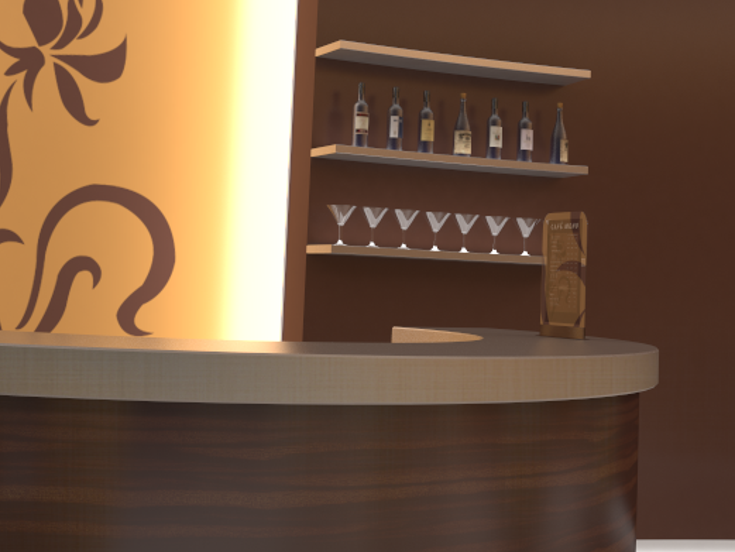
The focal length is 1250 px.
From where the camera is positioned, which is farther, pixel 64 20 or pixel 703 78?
pixel 703 78

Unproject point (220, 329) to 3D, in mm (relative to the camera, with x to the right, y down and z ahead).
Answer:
(-709, 256, 6083)

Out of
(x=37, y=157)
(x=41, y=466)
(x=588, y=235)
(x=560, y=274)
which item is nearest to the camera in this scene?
(x=41, y=466)

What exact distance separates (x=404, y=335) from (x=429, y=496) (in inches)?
71.8

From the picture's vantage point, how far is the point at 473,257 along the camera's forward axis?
552 cm

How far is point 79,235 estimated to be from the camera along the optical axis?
5.66 m

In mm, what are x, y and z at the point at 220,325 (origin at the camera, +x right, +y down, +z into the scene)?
(-708, 236, 6079)

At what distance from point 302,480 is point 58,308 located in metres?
3.28

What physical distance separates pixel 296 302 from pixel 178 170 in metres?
0.95

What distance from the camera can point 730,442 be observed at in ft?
20.2

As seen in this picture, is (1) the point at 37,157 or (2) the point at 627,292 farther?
(2) the point at 627,292

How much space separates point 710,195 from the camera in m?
6.14

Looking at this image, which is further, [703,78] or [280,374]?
[703,78]

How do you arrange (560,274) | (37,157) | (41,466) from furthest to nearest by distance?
(37,157) > (560,274) > (41,466)

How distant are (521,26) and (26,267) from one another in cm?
254

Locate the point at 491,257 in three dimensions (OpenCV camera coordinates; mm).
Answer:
(550, -83, 5554)

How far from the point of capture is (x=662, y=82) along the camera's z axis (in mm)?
6091

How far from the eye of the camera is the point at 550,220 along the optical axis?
13.9 feet

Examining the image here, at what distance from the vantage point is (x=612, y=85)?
6029 millimetres

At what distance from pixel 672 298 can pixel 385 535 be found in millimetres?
3751

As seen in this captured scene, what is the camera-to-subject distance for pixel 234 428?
100 inches

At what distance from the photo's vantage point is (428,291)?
572 cm

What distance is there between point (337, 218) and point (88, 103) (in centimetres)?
130
